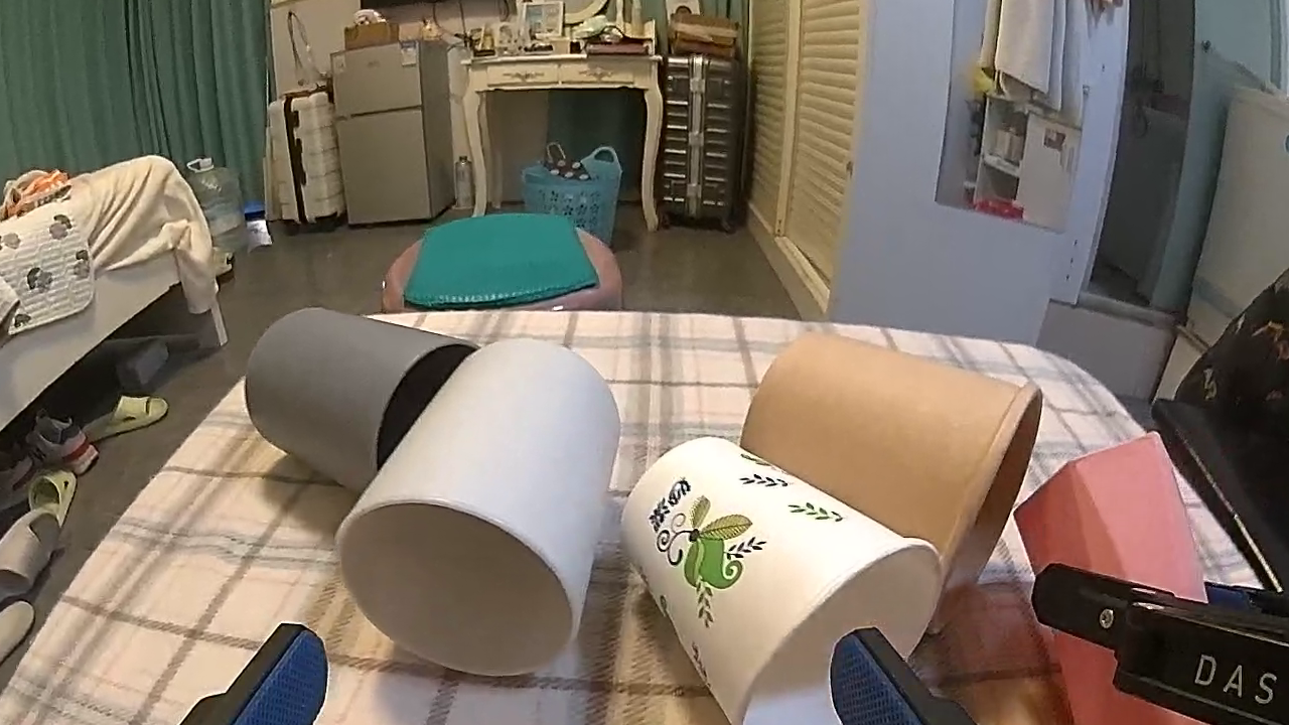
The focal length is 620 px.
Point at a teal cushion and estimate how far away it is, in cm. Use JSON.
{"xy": [507, 259], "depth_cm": 62.1}
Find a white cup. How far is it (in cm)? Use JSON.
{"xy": [758, 568], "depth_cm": 13.9}
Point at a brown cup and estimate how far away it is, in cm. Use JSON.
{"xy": [926, 445], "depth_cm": 15.9}
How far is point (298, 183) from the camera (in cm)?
238.2
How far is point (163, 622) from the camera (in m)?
0.192
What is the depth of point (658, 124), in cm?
206.4
